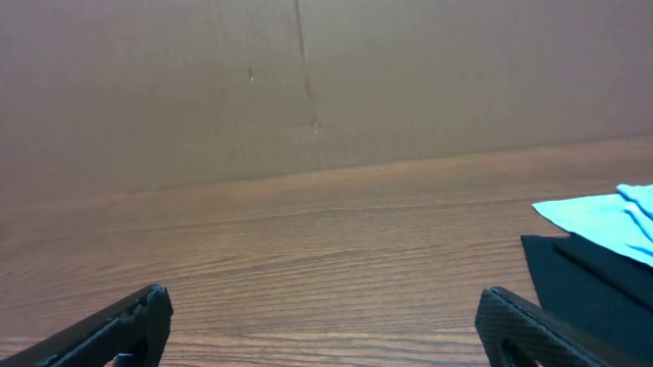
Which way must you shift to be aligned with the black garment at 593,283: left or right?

right

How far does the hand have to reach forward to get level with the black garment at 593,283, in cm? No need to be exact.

16 cm

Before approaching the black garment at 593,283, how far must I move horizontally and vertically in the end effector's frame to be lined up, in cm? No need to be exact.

right by 24 cm, then down by 14 cm

